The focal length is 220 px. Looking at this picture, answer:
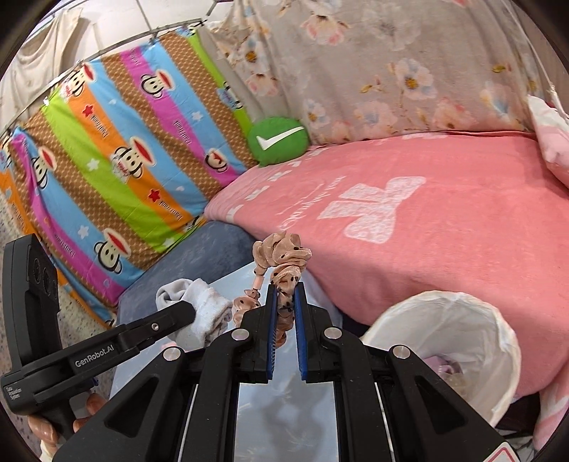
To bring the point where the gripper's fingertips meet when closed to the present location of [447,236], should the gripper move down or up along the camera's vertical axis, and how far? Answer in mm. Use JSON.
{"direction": "up", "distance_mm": 42}

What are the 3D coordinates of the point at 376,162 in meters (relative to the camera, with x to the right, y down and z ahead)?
(0.304, -0.256, 0.665)

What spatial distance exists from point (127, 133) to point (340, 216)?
3.322 ft

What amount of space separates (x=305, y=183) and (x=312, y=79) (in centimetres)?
54.4

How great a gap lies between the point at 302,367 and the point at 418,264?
1.060 feet

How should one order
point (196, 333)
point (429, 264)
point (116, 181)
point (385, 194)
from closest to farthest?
point (196, 333) → point (429, 264) → point (385, 194) → point (116, 181)

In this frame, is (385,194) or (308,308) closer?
(308,308)

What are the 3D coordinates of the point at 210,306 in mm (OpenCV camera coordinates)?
(-57, 51, 154)

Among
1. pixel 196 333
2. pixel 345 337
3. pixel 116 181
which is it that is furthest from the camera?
pixel 116 181

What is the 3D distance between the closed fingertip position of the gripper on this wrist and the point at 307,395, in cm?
23.3

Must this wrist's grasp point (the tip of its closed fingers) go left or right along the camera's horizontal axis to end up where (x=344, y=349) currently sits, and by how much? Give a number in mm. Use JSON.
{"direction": "right", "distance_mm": 19}

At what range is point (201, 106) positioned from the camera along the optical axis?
0.976 meters

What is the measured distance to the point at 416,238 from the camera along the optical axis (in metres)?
0.353

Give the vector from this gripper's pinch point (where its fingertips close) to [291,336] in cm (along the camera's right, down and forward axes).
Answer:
(0.9, 13.5, 23.5)

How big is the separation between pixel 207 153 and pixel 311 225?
839mm

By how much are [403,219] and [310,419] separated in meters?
0.400

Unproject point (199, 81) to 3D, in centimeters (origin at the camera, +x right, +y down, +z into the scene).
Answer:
(-48.2, -87.7, 92.7)

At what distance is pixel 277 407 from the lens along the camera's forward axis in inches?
10.22

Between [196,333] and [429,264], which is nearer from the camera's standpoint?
[196,333]

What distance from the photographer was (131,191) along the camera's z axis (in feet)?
2.751

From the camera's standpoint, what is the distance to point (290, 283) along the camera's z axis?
121mm

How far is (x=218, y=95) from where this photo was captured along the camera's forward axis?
102.5 centimetres

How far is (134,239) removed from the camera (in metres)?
0.899

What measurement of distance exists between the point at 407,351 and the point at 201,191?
3.891ft

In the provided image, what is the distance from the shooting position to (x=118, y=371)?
0.442 metres

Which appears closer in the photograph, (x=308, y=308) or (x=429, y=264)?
(x=308, y=308)

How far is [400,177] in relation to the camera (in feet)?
1.753
